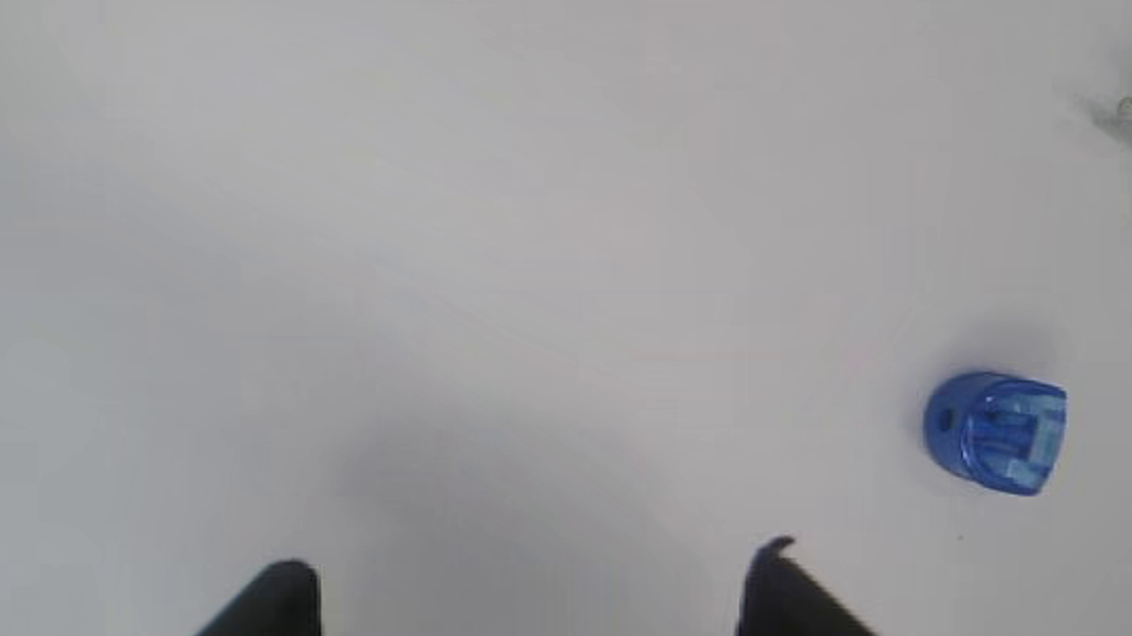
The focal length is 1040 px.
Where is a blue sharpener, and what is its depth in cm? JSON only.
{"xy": [995, 429], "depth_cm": 31.7}
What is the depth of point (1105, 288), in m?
0.338
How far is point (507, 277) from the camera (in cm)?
30.1
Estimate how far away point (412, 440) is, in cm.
30.2
